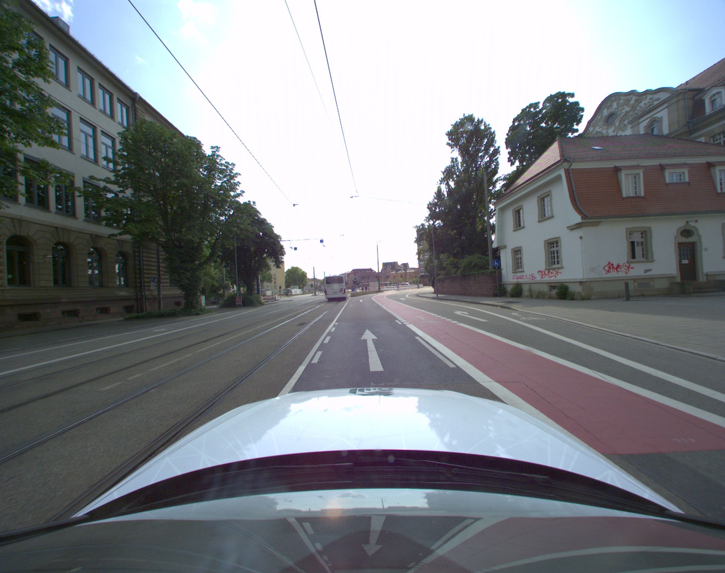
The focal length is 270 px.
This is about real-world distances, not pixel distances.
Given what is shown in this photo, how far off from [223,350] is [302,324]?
4.75 meters

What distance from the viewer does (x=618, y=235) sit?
15.1 metres

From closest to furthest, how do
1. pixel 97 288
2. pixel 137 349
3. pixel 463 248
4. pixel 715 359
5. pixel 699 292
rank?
1. pixel 715 359
2. pixel 137 349
3. pixel 699 292
4. pixel 97 288
5. pixel 463 248

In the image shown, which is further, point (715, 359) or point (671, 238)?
point (671, 238)

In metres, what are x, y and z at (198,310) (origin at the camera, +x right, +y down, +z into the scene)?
(-13.76, 2.06, 22.10)

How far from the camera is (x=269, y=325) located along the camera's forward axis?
40.8 feet

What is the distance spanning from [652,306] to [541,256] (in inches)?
332

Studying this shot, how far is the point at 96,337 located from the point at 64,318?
909 cm

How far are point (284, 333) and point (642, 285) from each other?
1903cm

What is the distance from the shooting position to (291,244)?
25.4 m

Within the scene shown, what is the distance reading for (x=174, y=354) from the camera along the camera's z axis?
7245mm

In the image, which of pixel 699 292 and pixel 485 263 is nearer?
pixel 699 292

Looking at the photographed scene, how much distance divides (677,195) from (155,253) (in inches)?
1534

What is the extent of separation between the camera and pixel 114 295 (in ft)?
70.0

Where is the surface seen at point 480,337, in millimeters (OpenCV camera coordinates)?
(3120, 1418, 7495)

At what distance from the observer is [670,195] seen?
50.5 ft

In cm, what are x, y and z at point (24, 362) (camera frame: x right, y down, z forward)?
(-950, 211, 750)

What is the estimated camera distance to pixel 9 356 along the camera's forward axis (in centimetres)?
870

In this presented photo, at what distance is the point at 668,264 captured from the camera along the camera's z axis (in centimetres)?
1517

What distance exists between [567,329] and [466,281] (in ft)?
72.3

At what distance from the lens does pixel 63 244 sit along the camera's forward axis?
18162 millimetres

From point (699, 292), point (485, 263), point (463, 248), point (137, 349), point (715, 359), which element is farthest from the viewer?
point (463, 248)

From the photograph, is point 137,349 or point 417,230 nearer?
point 137,349
